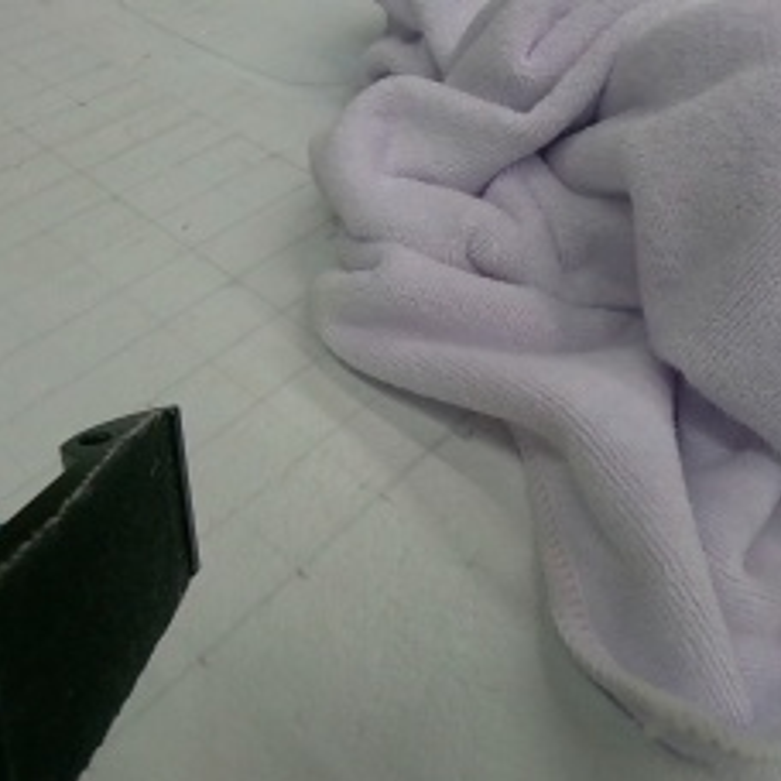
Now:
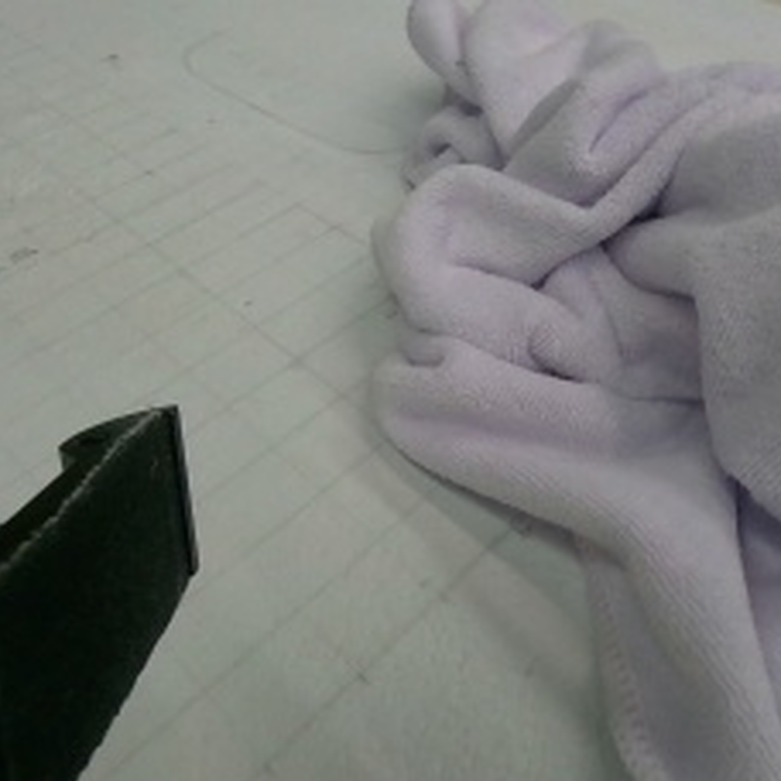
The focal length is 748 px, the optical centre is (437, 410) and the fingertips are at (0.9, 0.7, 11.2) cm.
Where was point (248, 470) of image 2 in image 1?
[184, 383]
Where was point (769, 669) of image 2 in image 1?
[703, 539]
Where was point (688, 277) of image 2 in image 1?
[622, 167]
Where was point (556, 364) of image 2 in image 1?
[495, 268]
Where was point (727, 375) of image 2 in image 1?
[662, 263]
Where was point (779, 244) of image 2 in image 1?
[709, 125]
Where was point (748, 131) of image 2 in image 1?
[680, 22]
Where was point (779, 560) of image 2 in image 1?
[715, 448]
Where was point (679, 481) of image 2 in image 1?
[616, 367]
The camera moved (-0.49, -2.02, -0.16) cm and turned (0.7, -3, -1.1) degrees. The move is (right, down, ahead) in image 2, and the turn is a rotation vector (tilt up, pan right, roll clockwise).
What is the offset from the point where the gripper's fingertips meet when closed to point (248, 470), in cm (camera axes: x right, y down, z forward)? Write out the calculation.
In image 1: (184, 383)
Lens distortion: small
With the camera's turn undone = (184, 383) rotated by (-0.7, 3, 1.1) degrees = (227, 388)
Shift in y = 388 − 470 = -82 px
Pixels from centre = 388 − 410 = -22 px
Depth = (focal length × move down − pixels from centre × move ahead) / shift = (748 × (-2.02) − (-22) × (-0.16)) / (-82) = (-1510.96 − 3.52) / (-82) = -1514.48 / (-82) = 18.5 cm
Right of the camera = (x − centre x) × depth / focal length = (248 − 437) × 18.5 / 748 = -4.7 cm
Down from the camera = (y − centre y) × depth / focal length = (470 − 410) × 18.5 / 748 = 1.5 cm
From the fingertips = (right, down, depth) − fingertips = (-4.7, 1.5, 18.5) − (0.9, 0.7, 11.2) = (-5.6, 0.8, 7.3) cm
Is that point where the fingertips would close? no
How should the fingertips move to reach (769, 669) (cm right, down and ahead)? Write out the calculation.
In image 1: (703, 539)
Lens distortion: small
With the camera's turn undone = (703, 539) rotated by (-0.7, 3, 1.1) degrees = (746, 557)
Shift in y = 557 − 669 = -112 px
Pixels from centre = 557 − 410 = 147 px
Depth = (focal length × move down − pixels from centre × move ahead) / shift = (748 × (-2.02) − 147 × (-0.16)) / (-112) = (-1510.96 − (-23.52)) / (-112) = -1487.44 / (-112) = 13.3 cm
Right of the camera = (x − centre x) × depth / focal length = (769 − 437) × 13.3 / 748 = 5.9 cm
Down from the camera = (y − centre y) × depth / focal length = (669 − 410) × 13.3 / 748 = 4.6 cm
From the fingertips = (right, down, depth) − fingertips = (5.9, 4.6, 13.3) − (0.9, 0.7, 11.2) = (5.0, 3.9, 2.1) cm
Is that point where the fingertips would close? no
